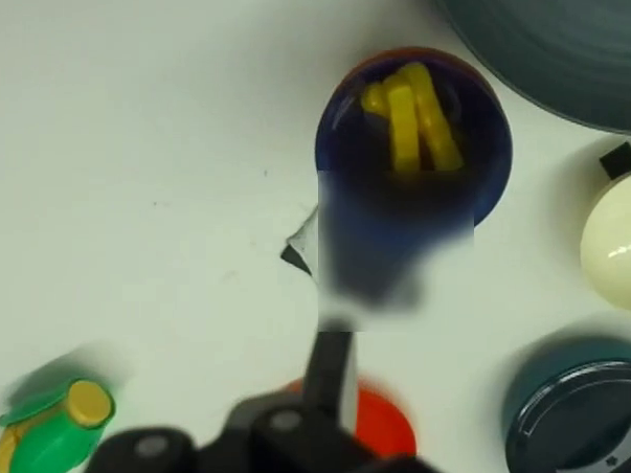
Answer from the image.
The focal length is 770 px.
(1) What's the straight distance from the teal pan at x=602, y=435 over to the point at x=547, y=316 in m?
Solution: 0.08
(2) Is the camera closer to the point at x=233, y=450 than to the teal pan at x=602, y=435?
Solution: yes
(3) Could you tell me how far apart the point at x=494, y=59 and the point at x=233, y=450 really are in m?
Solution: 0.28
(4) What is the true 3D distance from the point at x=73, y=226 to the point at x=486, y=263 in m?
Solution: 0.22
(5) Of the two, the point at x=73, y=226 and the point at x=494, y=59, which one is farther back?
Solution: point at x=73, y=226
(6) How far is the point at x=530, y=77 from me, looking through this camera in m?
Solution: 0.36
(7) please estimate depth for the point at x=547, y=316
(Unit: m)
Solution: 0.43
